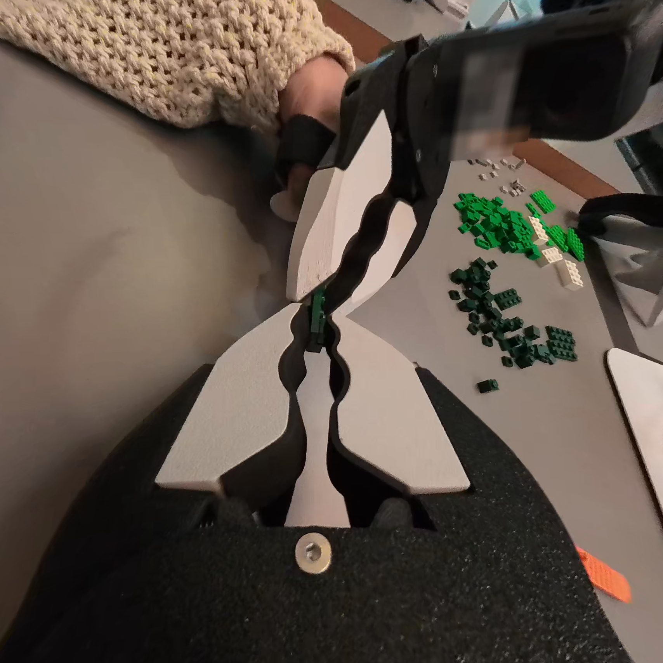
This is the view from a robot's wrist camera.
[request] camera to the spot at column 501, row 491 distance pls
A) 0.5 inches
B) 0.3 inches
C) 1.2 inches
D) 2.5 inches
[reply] D
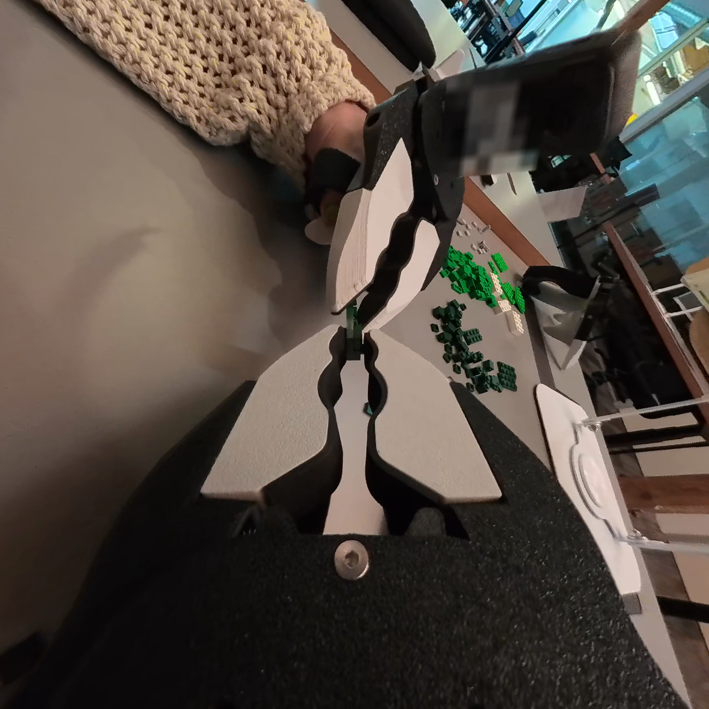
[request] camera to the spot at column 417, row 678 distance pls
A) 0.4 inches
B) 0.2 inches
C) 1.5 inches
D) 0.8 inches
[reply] C
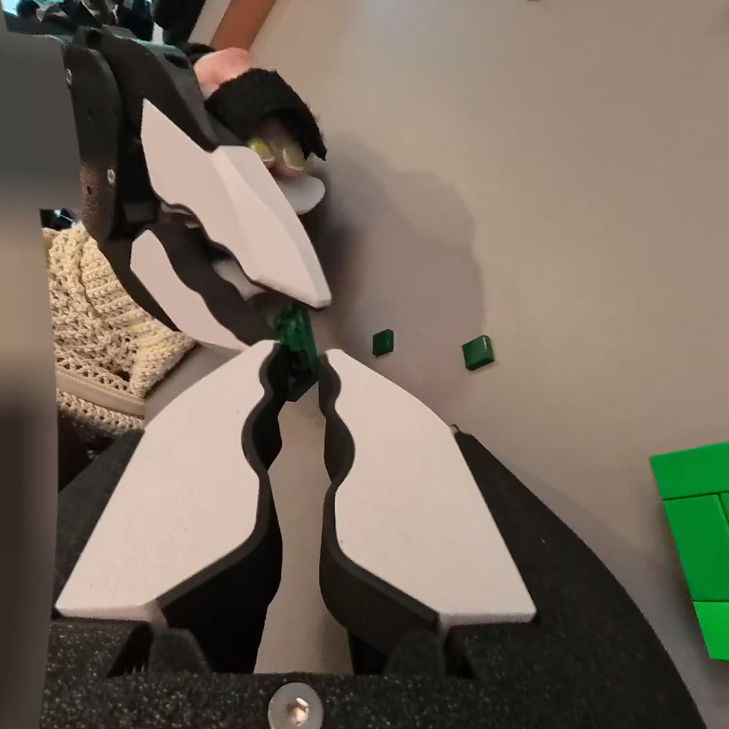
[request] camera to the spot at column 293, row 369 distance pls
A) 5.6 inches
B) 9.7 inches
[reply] A
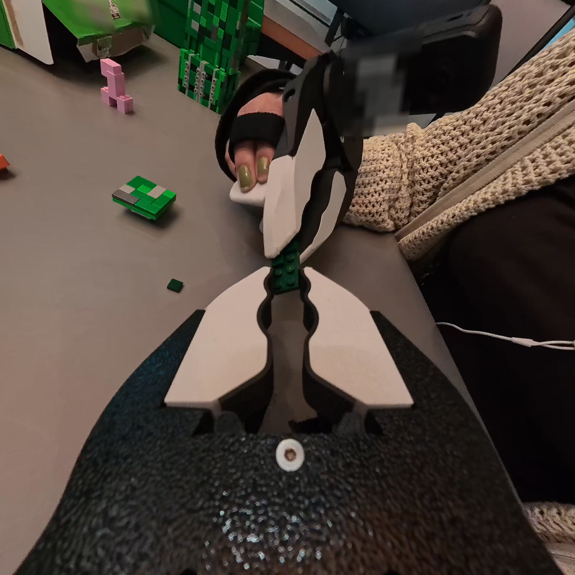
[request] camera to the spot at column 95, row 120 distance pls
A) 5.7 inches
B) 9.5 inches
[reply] B
